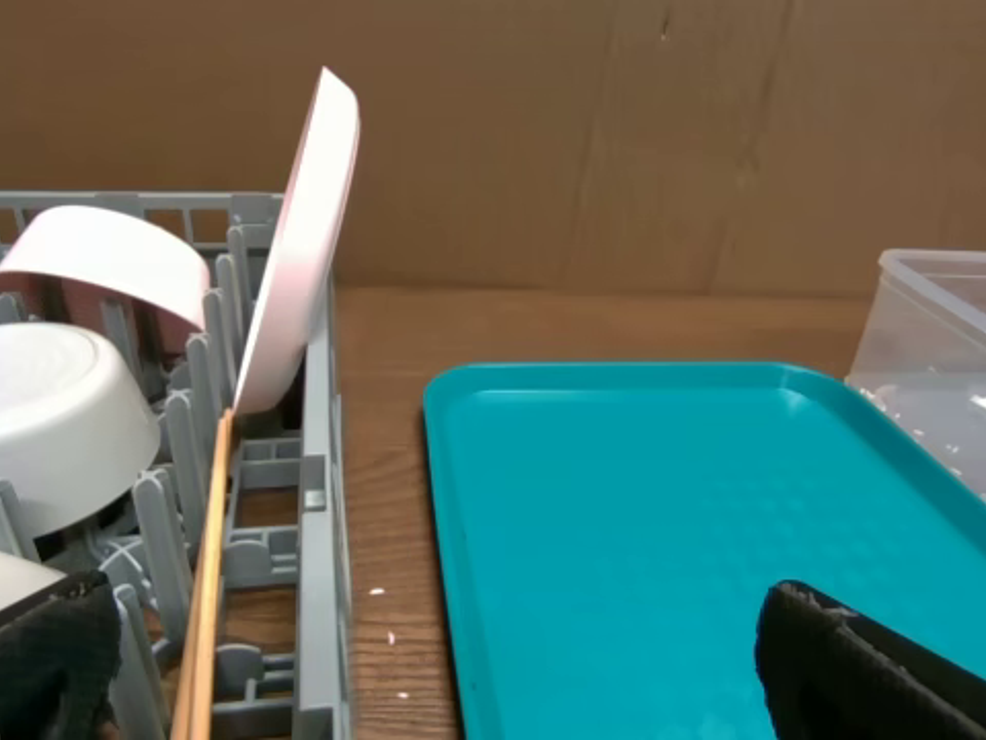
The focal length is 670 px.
Tell me the distance between the camera and the wooden chopstick at (200, 623).
About 238 millimetres
How far the fingers are from the teal tray at (652, 486)?
About 318 millimetres
How far to the left or right of where the gripper is pointing is the wooden chopstick at (200, 623)?
86 millimetres to the left
How far is the wooden chopstick at (200, 623) displaced vertically from the end effector's aim, in the end effector frame?
114 millimetres down
